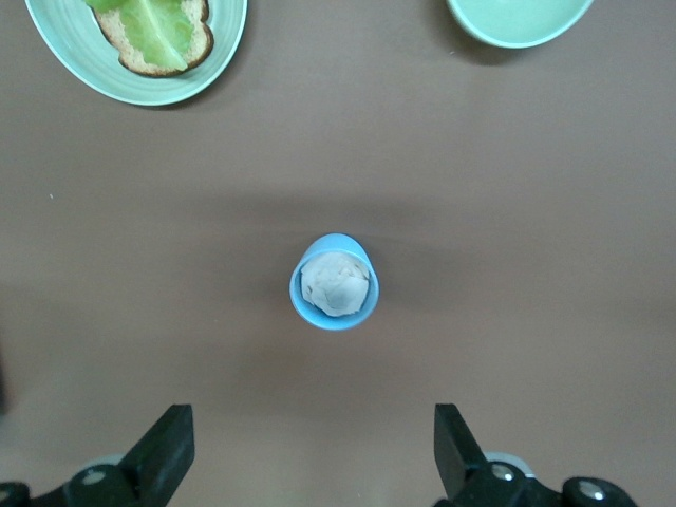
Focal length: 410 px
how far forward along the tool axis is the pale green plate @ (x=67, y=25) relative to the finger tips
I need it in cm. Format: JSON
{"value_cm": 24.5}
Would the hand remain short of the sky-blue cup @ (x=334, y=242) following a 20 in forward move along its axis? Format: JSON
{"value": false}
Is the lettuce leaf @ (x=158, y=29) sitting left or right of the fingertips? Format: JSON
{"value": "left"}
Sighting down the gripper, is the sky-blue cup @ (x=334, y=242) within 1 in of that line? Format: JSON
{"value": false}
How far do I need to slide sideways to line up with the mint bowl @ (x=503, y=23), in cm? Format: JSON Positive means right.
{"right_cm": 16.0}
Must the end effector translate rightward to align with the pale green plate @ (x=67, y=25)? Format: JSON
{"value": false}
